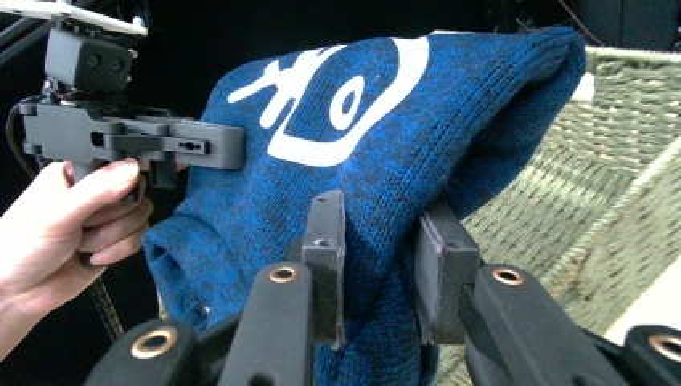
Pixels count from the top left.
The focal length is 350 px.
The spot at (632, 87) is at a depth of twenty-five centimetres.
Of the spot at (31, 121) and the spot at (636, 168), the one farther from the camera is the spot at (636, 168).
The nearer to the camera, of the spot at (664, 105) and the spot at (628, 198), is the spot at (628, 198).
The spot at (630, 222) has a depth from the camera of eighteen centimetres.
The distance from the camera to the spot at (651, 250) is twenty-one centimetres.
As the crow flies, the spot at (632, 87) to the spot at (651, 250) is twelve centimetres.
